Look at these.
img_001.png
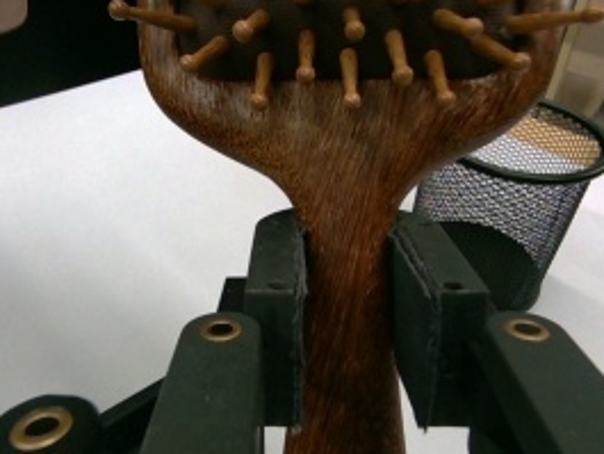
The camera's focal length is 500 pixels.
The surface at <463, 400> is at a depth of 2.9 inches.
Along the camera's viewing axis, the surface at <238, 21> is 2.9 inches out.
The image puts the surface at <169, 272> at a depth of 11.7 inches.
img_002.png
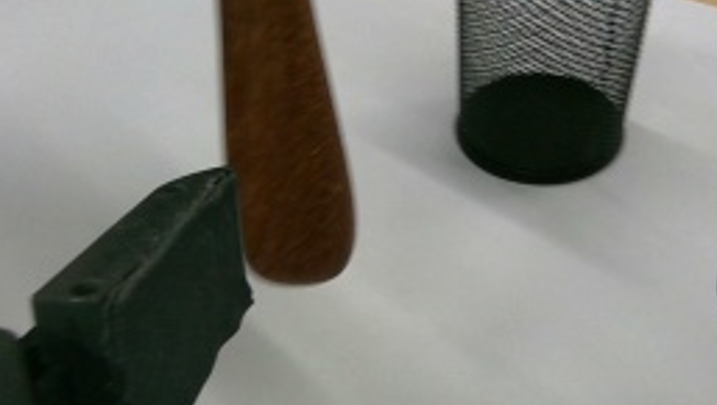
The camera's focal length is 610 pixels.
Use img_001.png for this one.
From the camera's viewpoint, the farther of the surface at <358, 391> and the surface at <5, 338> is the surface at <5, 338>.
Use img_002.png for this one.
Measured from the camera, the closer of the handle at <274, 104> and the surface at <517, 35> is the handle at <274, 104>.
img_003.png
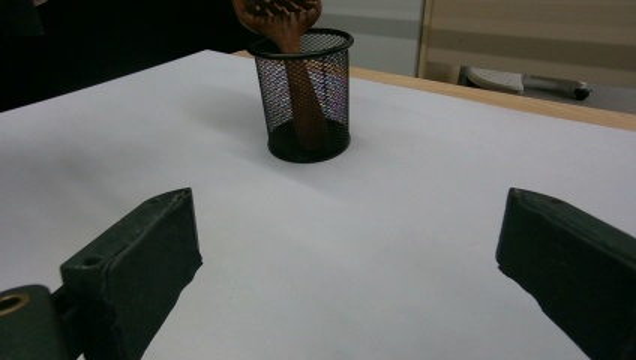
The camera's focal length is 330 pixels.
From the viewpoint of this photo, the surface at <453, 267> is 7.8 inches away.
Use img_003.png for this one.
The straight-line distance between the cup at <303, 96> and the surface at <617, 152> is 10.9 inches.
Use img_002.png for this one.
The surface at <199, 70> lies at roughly 14.7 inches from the camera.
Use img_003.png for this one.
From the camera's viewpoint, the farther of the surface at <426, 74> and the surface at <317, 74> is the surface at <426, 74>.
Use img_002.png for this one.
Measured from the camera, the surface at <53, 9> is 18.0 inches away.
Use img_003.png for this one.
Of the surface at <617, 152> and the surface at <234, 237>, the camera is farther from the surface at <617, 152>.
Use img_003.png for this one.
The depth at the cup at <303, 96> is 10.4 inches.
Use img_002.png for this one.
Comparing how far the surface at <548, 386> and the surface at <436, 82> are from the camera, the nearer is the surface at <548, 386>.
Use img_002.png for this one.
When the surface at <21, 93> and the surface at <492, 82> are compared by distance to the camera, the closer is the surface at <492, 82>.
